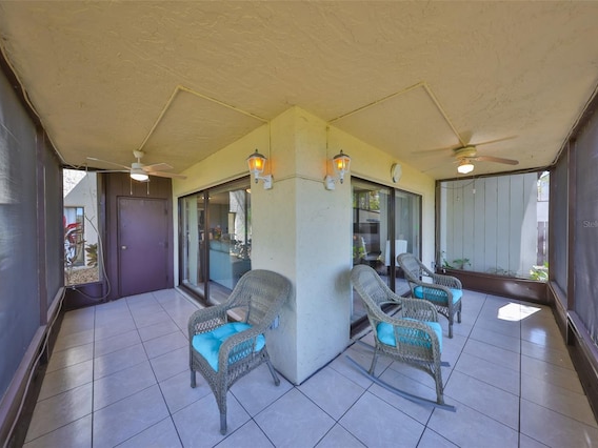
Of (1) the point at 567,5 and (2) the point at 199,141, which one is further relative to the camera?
(2) the point at 199,141

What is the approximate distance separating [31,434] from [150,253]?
313 centimetres

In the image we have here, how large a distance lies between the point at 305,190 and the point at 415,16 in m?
1.22

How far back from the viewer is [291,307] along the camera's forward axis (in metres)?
1.94

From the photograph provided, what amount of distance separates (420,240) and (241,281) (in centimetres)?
350

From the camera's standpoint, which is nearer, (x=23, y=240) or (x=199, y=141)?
(x=23, y=240)

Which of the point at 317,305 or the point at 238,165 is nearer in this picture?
the point at 317,305

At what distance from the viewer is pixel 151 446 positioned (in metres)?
1.33

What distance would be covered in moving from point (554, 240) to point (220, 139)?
200 inches

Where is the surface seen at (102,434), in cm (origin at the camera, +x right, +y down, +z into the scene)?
(-132, 141, 138)

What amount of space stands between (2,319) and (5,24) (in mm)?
1589

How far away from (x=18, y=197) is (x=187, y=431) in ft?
6.80

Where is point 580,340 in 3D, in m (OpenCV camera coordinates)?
(2.33, 0.97, 2.02)

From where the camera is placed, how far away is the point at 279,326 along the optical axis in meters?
2.06

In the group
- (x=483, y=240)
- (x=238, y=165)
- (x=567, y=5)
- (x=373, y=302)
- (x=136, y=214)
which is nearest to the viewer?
(x=567, y=5)

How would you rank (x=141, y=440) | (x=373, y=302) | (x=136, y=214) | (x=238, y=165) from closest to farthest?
(x=141, y=440) < (x=373, y=302) < (x=238, y=165) < (x=136, y=214)

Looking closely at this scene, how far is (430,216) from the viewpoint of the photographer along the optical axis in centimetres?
454

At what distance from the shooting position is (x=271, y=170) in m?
2.09

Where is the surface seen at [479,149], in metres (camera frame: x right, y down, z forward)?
(2.29, -0.95, 3.01)

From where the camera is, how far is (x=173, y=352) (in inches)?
90.0

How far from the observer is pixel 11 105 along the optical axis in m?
1.37

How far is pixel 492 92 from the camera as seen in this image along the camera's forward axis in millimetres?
1729

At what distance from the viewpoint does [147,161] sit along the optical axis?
3.10 m
